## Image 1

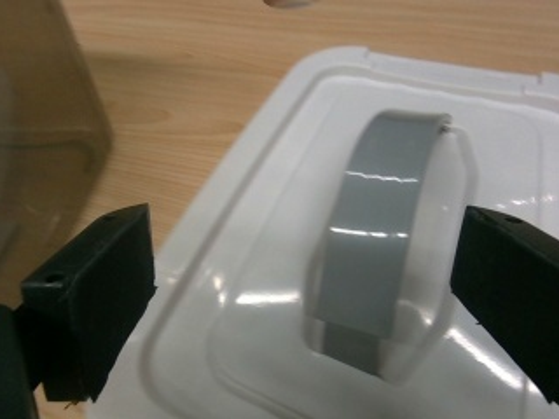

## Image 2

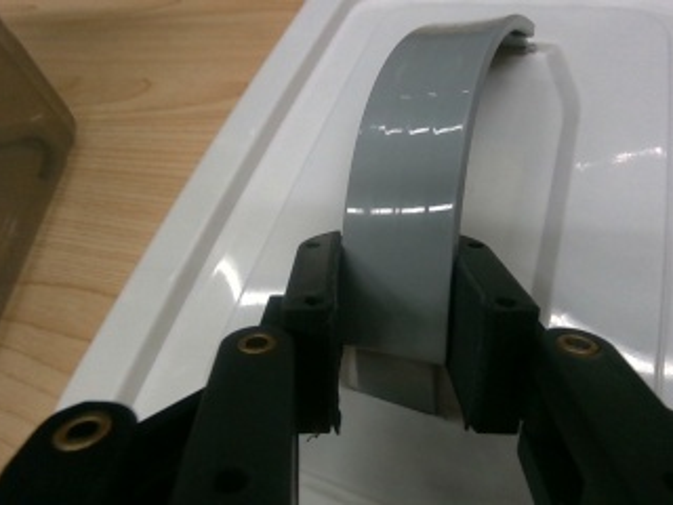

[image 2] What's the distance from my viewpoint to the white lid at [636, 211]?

0.123 meters.

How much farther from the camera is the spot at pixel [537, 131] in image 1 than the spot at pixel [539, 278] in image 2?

0.075 meters.

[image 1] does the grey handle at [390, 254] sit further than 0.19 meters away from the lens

No.

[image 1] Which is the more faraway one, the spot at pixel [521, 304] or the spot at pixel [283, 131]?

The spot at pixel [283, 131].

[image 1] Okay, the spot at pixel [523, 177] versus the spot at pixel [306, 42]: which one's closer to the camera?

The spot at pixel [523, 177].

